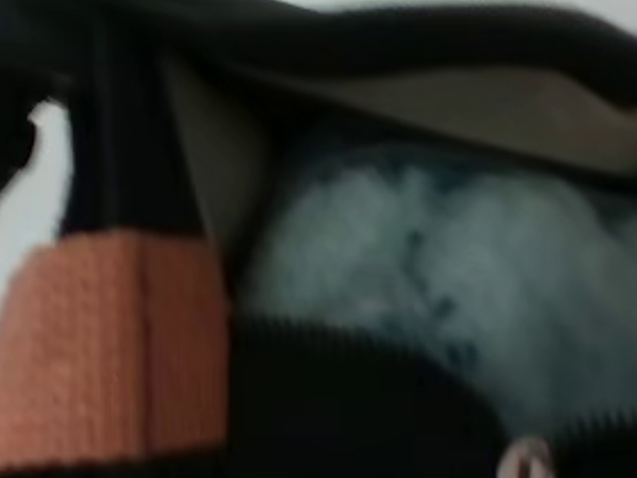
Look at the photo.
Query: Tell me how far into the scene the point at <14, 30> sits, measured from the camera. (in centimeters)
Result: 17.1 centimeters.
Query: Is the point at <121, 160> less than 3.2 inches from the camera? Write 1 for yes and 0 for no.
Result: 0
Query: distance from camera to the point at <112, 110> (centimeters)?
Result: About 16.2 centimeters from the camera.
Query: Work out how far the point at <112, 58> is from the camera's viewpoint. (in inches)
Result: Around 6.5 inches.
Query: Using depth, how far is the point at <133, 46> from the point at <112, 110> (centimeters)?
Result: Looks like 1.1 centimeters.
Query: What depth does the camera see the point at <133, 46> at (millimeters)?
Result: Approximately 168 millimeters.
